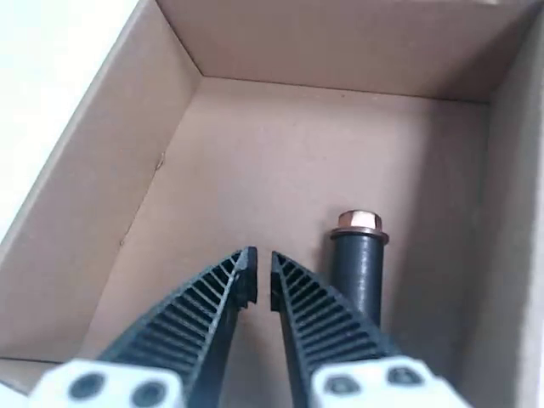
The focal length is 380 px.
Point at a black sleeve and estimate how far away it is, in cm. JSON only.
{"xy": [361, 290], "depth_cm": 14.2}
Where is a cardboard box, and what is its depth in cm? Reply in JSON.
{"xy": [86, 188], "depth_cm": 16.3}
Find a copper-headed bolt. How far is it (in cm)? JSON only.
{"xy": [359, 223], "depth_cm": 15.4}
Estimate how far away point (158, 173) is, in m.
0.21
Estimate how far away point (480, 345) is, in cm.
13.0
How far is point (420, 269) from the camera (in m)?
0.16
